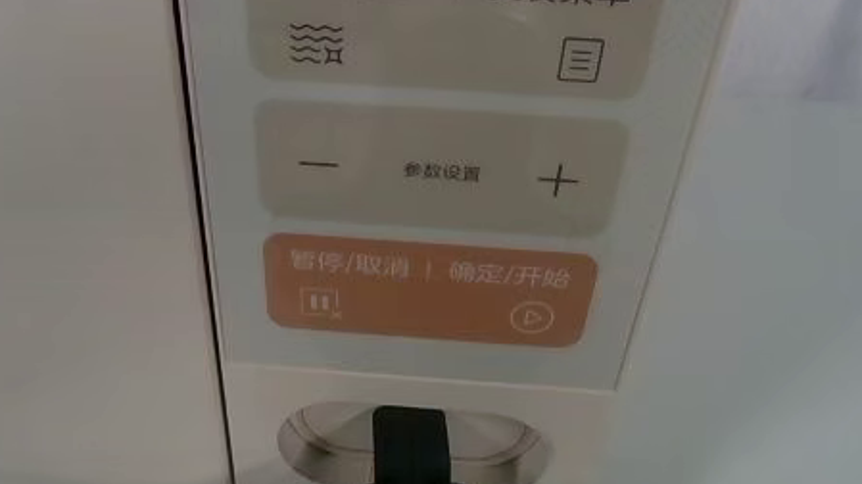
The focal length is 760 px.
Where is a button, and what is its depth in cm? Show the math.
Location: (358, 164)
Endpoints: (257, 158), (617, 179)
Apparent size = √((617 - 257)² + (179 - 158)²) = 361 px
Actual size ≈ 5.9 cm
Depth = focal length · actual size / apparent size = 760 · 5.9 / 361 = 12.4 cm
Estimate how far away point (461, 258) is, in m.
0.133
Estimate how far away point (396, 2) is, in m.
0.108
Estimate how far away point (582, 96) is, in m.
0.114
